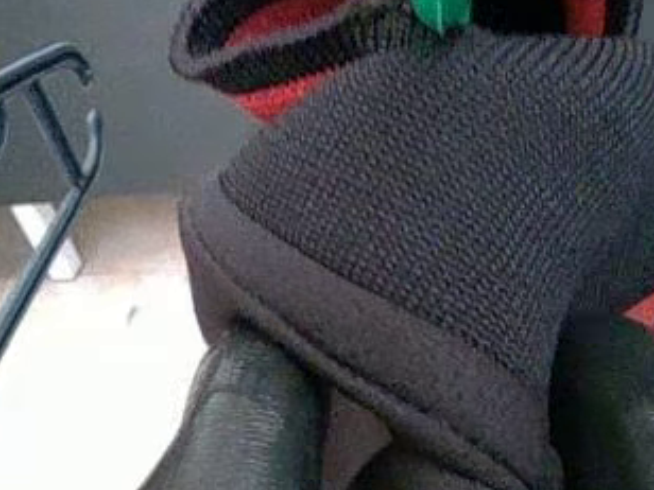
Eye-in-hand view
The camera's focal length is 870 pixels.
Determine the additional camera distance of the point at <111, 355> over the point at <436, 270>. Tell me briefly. Estimated 1.081 meters.
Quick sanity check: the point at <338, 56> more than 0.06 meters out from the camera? Yes.
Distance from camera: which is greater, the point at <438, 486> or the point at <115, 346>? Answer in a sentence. The more distant is the point at <115, 346>.
